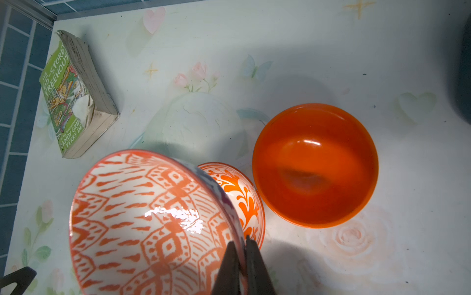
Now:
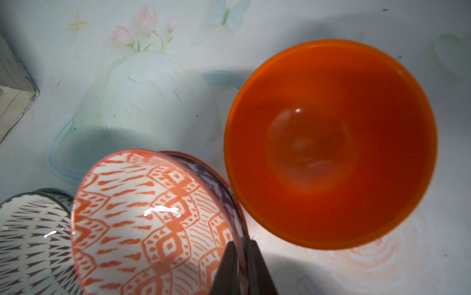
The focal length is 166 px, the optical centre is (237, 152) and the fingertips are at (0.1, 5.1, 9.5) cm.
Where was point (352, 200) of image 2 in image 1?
[333, 201]
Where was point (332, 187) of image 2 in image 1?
[321, 193]
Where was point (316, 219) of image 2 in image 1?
[308, 212]
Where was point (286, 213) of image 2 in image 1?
[290, 207]
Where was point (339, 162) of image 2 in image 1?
[326, 177]
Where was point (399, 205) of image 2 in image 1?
[357, 203]
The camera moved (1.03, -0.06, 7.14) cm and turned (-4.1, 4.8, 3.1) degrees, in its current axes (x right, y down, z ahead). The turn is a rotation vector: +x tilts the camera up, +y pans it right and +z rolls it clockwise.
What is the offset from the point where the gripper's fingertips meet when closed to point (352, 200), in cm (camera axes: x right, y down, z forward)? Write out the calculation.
Match in image 1: (333, 201)
Lens distortion: small
Corrected for the turn = (333, 201) rotated by (4.1, -4.8, -3.1) degrees = (316, 182)
Disparity in x = 316 - 352 = -36 px
Pixels from centre = 316 - 237 = 79 px
Depth = (focal length * move right - pixels from centre * move ahead) / disparity = (166 * 1.03 - 79 * 7.14) / (-36) = (170.98 - 564.06) / (-36) = -393.08 / (-36) = 10.9 cm
Right of the camera ~ 7.6 cm
Down from the camera ~ 2.9 cm
From the fingertips = (right, down, depth) - fingertips = (7.6, 2.9, 10.9) - (0.1, 5.1, 9.5) = (7.5, -2.2, 1.4) cm
Would the fingertips close on that exact spot? no
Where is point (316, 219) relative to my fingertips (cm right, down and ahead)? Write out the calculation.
Match in image 1: (308, 212)
Lens distortion: small, but non-square pixels can throw off triangulation
Depth ~ 11.3 cm
Right of the camera ~ 5.4 cm
Down from the camera ~ 4.2 cm
From the fingertips = (right, down, depth) - fingertips = (5.4, 4.2, 11.3) - (0.1, 5.1, 9.5) = (5.3, -0.9, 1.8) cm
Would the fingertips close on that exact spot? no
